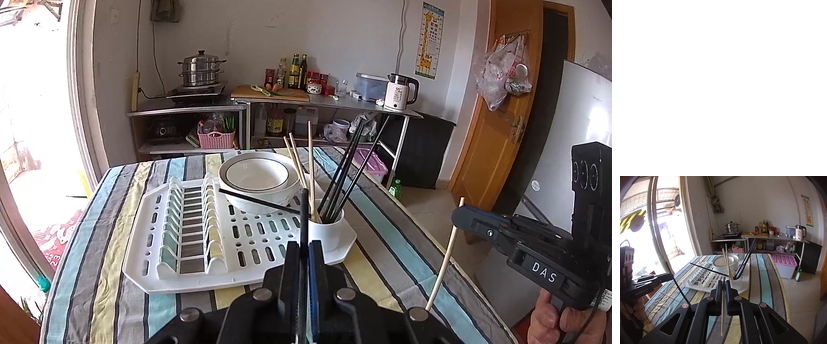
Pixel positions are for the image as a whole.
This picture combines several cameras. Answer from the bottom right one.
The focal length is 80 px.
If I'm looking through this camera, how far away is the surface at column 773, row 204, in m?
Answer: Around 0.981 meters
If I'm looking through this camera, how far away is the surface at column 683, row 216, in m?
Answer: Around 1.124 meters
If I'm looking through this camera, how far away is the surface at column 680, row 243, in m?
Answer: Around 2.911 meters
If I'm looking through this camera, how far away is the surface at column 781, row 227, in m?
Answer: Around 1.128 meters
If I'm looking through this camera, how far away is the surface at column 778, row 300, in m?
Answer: Around 0.241 meters
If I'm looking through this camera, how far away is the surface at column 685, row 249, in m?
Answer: Around 2.944 meters
